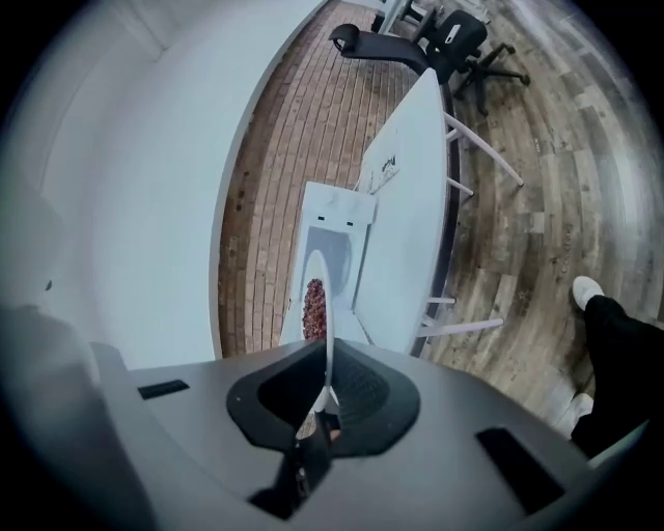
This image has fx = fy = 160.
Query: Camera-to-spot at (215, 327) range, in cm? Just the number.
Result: 71.9
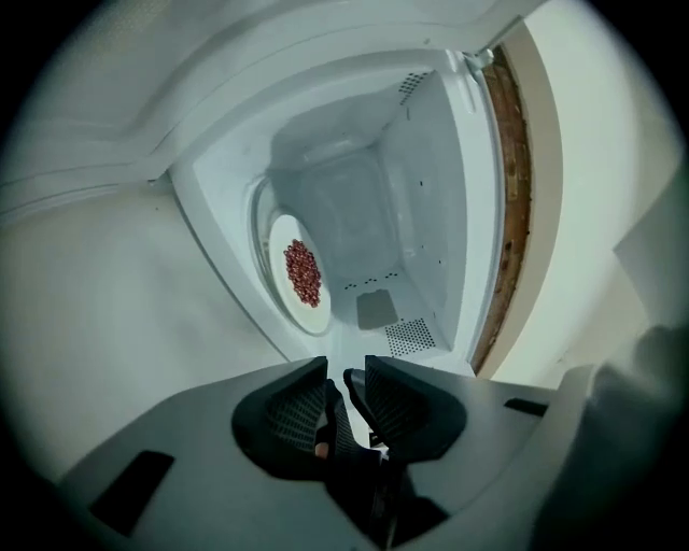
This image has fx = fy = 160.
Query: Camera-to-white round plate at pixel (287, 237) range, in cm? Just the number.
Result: 18.4
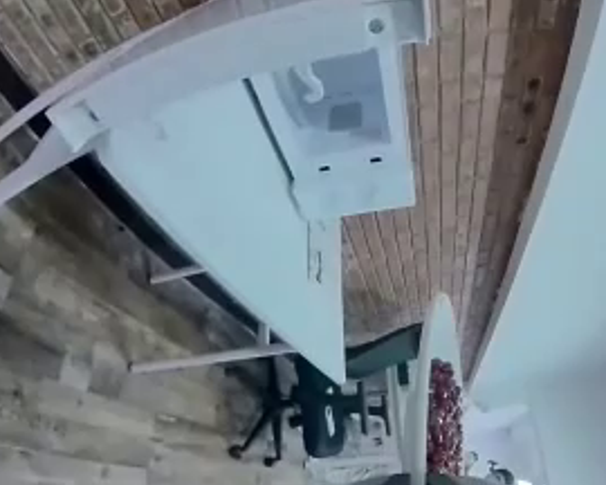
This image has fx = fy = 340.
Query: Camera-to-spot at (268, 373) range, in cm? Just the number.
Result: 181.6
